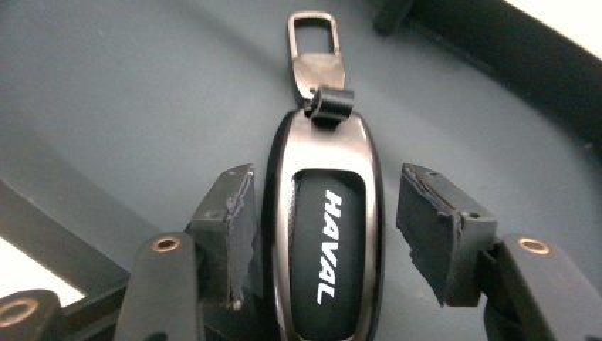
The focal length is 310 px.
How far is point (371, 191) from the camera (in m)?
0.091
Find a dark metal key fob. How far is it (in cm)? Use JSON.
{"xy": [323, 195], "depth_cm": 9.1}
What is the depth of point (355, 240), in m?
0.088
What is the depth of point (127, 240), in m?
0.111
